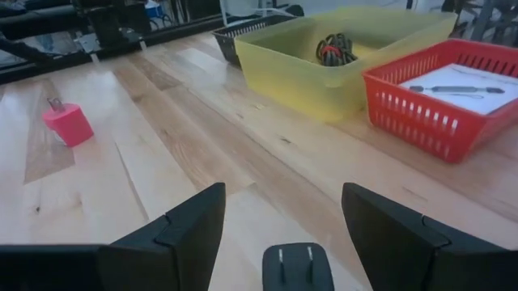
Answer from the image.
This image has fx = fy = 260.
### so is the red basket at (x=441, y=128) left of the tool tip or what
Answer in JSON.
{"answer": false}

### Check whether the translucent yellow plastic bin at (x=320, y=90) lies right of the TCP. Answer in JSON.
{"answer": true}

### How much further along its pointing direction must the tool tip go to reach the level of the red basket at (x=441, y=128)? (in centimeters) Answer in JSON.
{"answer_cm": 10.7}

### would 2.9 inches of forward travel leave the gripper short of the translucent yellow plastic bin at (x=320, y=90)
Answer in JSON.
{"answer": true}

